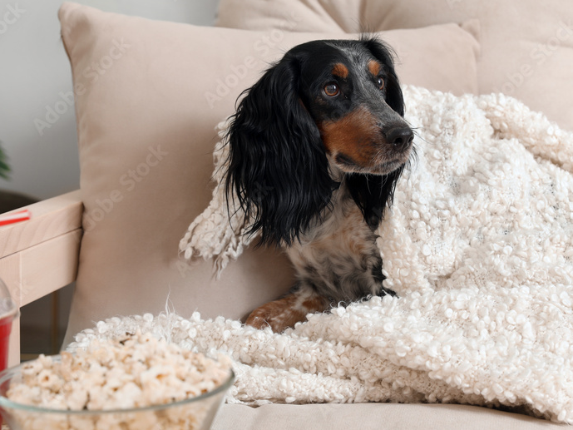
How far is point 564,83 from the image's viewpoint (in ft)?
5.15

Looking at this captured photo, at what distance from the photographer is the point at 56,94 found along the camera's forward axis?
2.21m

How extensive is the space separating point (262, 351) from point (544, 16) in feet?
3.57

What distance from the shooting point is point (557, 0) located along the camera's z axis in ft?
5.28

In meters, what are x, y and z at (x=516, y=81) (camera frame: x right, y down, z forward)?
(0.55, -0.32, 1.58)

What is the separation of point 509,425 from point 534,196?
54 centimetres

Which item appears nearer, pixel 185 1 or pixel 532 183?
pixel 532 183

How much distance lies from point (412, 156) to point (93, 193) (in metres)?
0.66

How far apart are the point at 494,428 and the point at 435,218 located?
0.48 metres

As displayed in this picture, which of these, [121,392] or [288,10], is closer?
[121,392]

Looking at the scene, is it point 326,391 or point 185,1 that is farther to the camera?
point 185,1

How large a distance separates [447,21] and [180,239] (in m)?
0.89

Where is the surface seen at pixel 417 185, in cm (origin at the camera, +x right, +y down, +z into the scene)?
(26, -6, 131)

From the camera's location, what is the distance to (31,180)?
225 centimetres

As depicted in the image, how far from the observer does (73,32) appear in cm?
145

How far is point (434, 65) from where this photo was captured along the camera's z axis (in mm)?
1524

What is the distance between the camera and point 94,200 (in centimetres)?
138

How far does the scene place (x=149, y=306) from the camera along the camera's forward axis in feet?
4.37

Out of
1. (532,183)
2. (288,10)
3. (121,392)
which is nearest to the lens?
(121,392)

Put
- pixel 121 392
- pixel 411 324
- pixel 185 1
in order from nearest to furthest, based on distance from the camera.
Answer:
pixel 121 392
pixel 411 324
pixel 185 1

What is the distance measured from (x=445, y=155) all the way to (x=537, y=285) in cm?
34

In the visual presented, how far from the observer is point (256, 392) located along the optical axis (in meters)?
1.05

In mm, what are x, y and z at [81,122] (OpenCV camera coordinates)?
(-447, -201, 1458)
